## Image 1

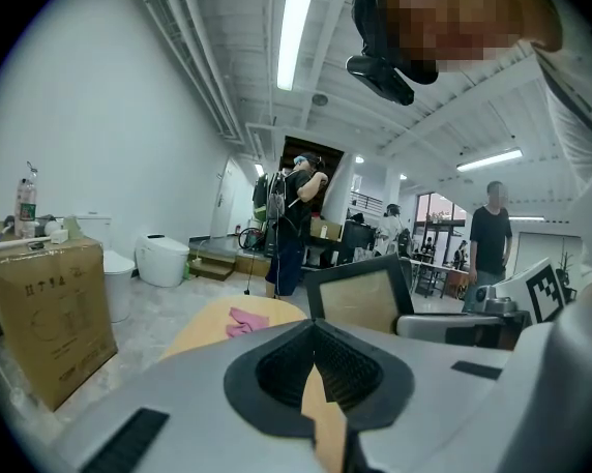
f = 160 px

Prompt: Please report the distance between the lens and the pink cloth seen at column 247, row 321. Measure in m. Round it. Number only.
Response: 0.6

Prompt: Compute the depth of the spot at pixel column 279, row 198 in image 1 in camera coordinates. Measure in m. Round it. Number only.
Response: 1.3

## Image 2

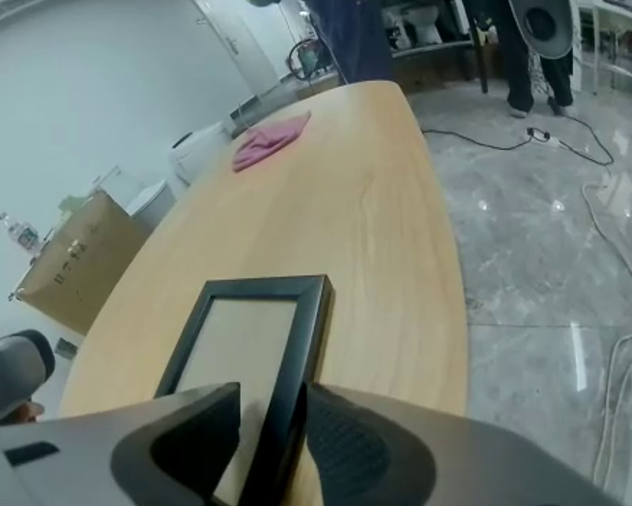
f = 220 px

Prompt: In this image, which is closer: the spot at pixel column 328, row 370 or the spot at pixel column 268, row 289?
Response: spot at pixel column 328, row 370

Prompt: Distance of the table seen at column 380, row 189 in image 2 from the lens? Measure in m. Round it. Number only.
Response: 0.2

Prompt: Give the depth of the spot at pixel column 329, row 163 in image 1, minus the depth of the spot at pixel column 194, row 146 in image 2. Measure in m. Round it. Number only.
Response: 1.8

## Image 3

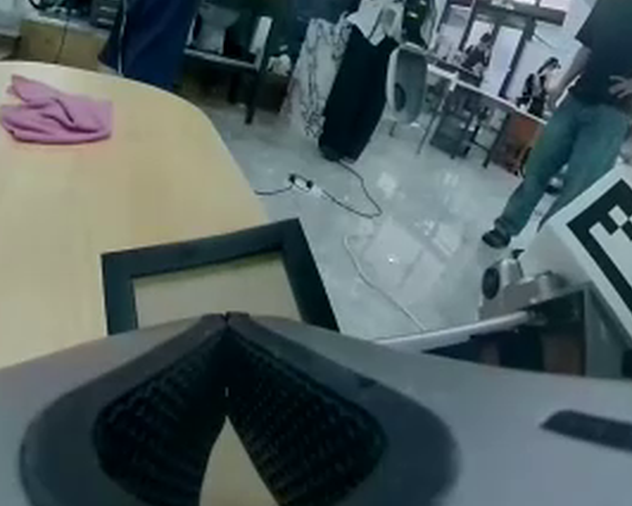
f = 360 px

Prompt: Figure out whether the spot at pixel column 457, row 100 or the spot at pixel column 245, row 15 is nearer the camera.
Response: spot at pixel column 245, row 15

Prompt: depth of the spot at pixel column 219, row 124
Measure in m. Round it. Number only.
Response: 1.9

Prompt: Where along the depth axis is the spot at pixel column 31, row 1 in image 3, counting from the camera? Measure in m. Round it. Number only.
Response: 1.8

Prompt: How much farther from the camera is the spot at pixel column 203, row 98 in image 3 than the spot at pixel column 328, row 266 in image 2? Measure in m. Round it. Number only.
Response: 2.1

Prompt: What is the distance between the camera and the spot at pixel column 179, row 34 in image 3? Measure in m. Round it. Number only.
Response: 0.9

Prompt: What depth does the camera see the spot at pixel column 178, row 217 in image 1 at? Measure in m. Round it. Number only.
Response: 2.1

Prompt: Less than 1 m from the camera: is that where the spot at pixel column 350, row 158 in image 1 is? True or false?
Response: False.

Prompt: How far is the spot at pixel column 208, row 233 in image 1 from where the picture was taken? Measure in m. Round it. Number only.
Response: 3.3

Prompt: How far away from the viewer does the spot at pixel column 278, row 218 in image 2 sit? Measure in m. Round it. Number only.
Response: 0.2

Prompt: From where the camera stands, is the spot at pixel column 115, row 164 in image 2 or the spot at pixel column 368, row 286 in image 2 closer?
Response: spot at pixel column 368, row 286 in image 2

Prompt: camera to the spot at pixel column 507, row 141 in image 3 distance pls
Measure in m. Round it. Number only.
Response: 4.4

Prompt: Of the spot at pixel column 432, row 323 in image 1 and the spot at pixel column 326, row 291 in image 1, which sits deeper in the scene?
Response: spot at pixel column 326, row 291 in image 1

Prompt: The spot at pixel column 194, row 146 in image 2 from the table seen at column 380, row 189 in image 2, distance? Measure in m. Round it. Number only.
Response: 1.8

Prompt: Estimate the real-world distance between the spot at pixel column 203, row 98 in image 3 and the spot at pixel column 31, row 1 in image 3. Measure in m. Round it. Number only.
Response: 1.8

